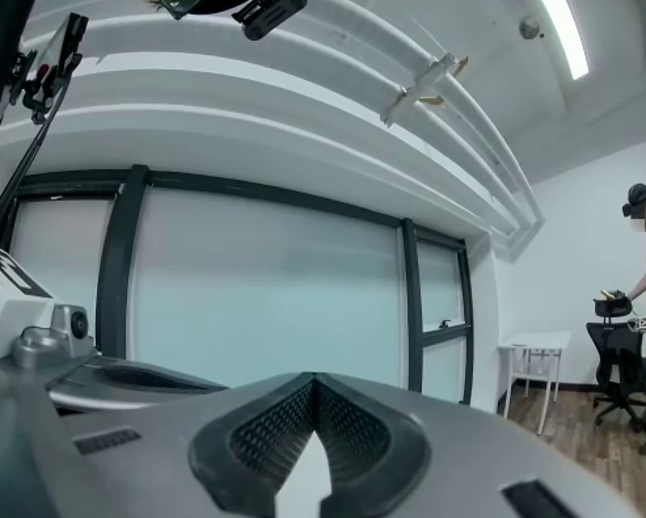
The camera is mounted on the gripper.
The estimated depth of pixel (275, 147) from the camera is 75 cm.
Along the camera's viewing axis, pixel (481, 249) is 166 cm out.
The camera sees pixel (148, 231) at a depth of 73 cm.
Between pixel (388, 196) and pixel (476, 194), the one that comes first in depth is pixel (388, 196).
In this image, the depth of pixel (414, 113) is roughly 78 cm.
